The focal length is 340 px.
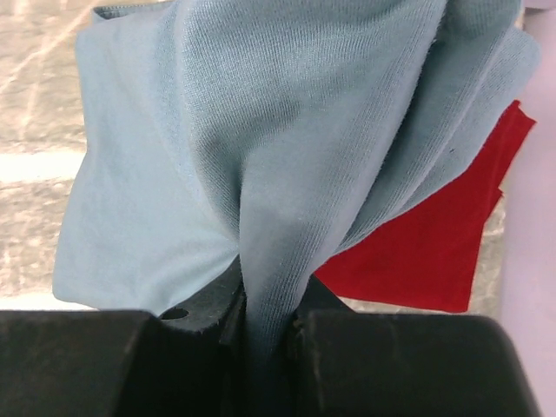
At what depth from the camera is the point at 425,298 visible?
0.31 m

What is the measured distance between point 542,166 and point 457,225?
0.12 metres

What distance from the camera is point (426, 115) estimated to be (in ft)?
0.29

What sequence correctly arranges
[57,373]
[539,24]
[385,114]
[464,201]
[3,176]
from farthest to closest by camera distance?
1. [539,24]
2. [464,201]
3. [3,176]
4. [385,114]
5. [57,373]

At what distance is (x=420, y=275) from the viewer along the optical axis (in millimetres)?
306

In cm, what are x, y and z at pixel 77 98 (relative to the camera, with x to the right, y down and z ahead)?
(-15.9, -8.3, 26.0)

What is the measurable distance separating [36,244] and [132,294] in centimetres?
9.2

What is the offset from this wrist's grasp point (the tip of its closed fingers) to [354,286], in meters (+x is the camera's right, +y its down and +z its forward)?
(0.066, 0.051, 0.149)

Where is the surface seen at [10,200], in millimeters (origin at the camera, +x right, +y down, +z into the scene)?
(-213, -5, 262)

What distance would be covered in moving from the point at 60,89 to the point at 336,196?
267 mm

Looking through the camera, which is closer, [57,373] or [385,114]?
[57,373]

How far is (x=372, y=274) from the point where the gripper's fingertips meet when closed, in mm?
176

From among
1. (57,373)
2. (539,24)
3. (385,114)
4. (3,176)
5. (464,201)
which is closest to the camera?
(57,373)

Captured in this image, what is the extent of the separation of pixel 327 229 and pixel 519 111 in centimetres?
32.9

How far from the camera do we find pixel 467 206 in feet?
1.01

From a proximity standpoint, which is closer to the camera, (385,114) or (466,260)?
(385,114)

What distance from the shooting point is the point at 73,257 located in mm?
271

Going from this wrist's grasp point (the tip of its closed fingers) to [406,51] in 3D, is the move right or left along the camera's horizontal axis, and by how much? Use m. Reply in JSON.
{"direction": "right", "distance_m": 0.034}

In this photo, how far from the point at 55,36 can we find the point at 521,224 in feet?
1.50

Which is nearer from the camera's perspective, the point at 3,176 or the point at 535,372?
the point at 3,176

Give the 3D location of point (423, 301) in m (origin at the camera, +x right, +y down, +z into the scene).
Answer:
(0.127, 0.087, 0.310)

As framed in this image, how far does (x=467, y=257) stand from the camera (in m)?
0.31

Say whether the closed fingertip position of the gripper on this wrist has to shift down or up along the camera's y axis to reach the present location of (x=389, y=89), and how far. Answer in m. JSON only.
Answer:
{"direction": "up", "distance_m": 0.046}

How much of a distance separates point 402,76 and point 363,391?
2.88 inches

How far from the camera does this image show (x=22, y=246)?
0.27 m

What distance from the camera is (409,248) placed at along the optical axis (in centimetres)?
30.2

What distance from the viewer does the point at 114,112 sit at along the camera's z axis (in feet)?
0.77
